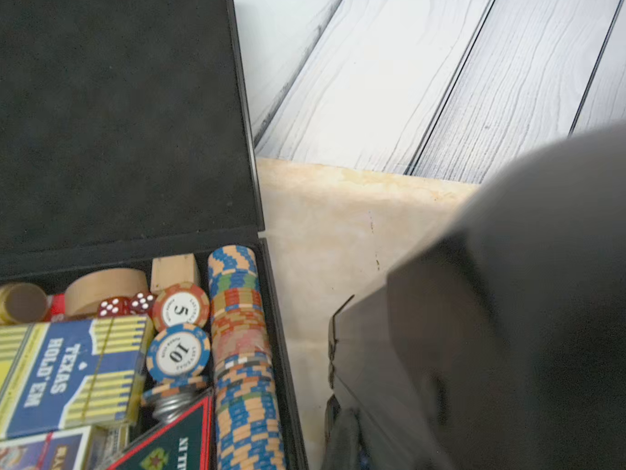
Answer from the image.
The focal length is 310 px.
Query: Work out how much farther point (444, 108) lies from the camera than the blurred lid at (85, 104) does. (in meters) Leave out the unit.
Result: 0.112
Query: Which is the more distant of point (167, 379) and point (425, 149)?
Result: point (425, 149)
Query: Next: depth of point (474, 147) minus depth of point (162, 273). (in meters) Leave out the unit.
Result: 0.149
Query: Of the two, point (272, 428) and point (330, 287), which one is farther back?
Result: point (330, 287)
